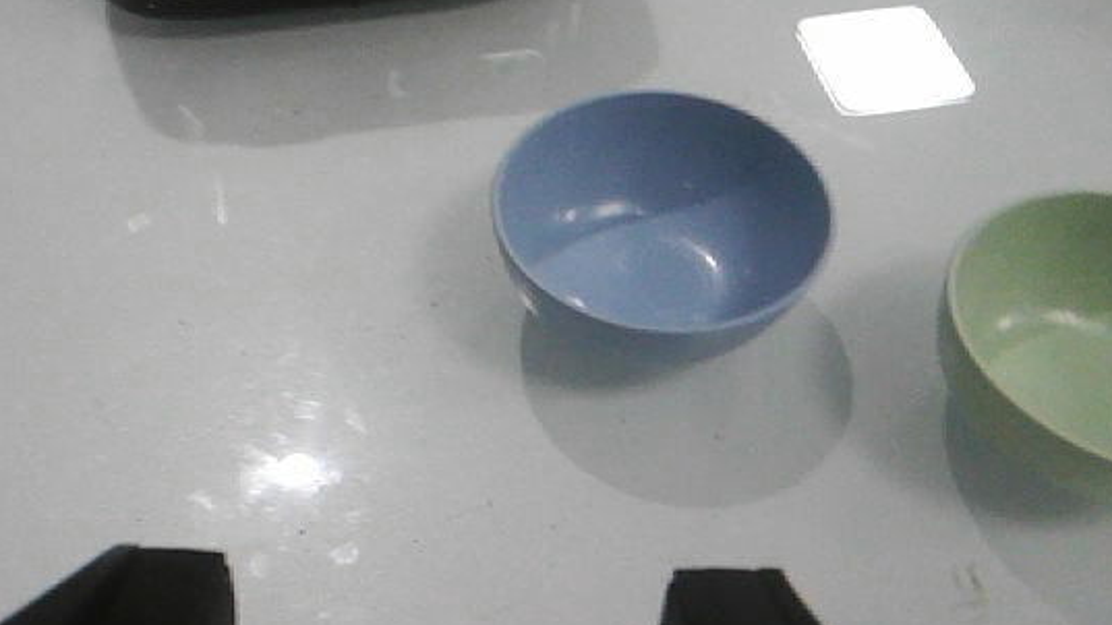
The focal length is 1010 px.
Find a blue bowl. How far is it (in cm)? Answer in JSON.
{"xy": [665, 214], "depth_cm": 46.1}
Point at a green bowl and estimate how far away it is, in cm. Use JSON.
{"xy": [1044, 346], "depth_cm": 42.1}
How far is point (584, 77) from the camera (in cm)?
53.2
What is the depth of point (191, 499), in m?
0.392
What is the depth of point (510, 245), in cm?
39.0
